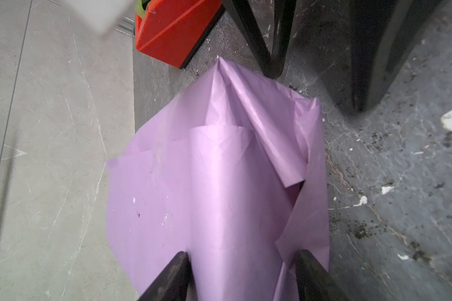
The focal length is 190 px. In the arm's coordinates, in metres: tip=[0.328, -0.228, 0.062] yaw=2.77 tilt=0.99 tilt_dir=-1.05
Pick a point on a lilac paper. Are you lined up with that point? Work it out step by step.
Lilac paper: at (207, 173)
Where the gripper would land if lowered vertically: (241, 266)
Error right in the image ≈ 0.009 m (measured parallel to the ground, though from here the point appears left of the landing spot)
Error up in the image ≈ 0.044 m
Image right, in the arm's axes = (cos(yaw), sin(yaw)) = (cos(2.77), sin(2.77)) = (-0.932, 0.363)
Image up, in the arm's axes = (-sin(yaw), cos(yaw)) = (-0.363, -0.932)
Move = error right × image right + error up × image up = 0.009 × (-0.932, 0.363) + 0.044 × (-0.363, -0.932) = (-0.024, -0.038) m
New position = tip + move = (0.328, -0.228) + (-0.024, -0.038) = (0.304, -0.266) m
Length of the move = √((-0.024)² + (-0.038)²) = 0.045 m
Lined up (within 0.02 m)? 0.045 ≥ 0.02, so no
